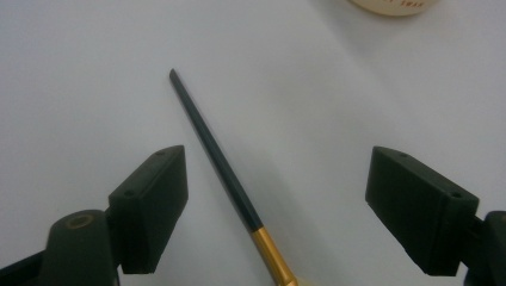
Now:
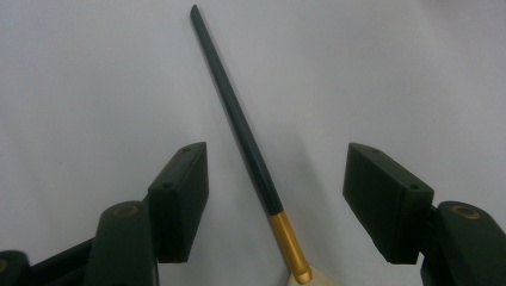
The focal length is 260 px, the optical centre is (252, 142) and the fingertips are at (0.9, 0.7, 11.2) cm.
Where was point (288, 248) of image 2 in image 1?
[272, 261]
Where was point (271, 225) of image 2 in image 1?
[254, 241]
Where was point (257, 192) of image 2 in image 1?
[235, 209]
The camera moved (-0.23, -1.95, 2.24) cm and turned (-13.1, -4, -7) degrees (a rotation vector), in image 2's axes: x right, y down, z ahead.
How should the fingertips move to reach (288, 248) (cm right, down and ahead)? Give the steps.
In image 1: (272, 261)
Lens distortion: small
With the camera's turn undone = (272, 261) rotated by (13.1, 4, 7) degrees = (278, 198)
Parallax in y = 198 − 248 = -50 px
Pixels from centre = 198 − 142 = 56 px
Depth = (focal length × move down − pixels from centre × move ahead) / parallax = (260 × (-1.95) − 56 × 2.24) / (-50) = (-507 − 125.44) / (-50) = -632.44 / (-50) = 12.6 cm
Right of the camera = (x − centre x) × depth / focal length = (288 − 252) × 12.6 / 260 = 1.7 cm
Down from the camera = (y − centre y) × depth / focal length = (248 − 142) × 12.6 / 260 = 5.1 cm
Offset = (right, down, depth) − fingertips = (1.7, 5.1, 12.6) − (0.9, 0.7, 11.2) = (0.8, 4.4, 1.4) cm
Between the fingers? no
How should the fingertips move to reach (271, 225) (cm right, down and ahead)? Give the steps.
In image 1: (254, 241)
Lens distortion: small
With the camera's turn undone = (254, 241) rotated by (13.1, 4, 7) degrees = (264, 178)
Parallax in y = 178 − 225 = -47 px
Pixels from centre = 178 − 142 = 36 px
Depth = (focal length × move down − pixels from centre × move ahead) / parallax = (260 × (-1.95) − 36 × 2.24) / (-47) = (-507 − 80.64) / (-47) = -587.64 / (-47) = 12.5 cm
Right of the camera = (x − centre x) × depth / focal length = (271 − 252) × 12.5 / 260 = 0.9 cm
Down from the camera = (y − centre y) × depth / focal length = (225 − 142) × 12.5 / 260 = 4.0 cm
Offset = (right, down, depth) − fingertips = (0.9, 4.0, 12.5) − (0.9, 0.7, 11.2) = (0.0, 3.3, 1.3) cm
Between the fingers? no
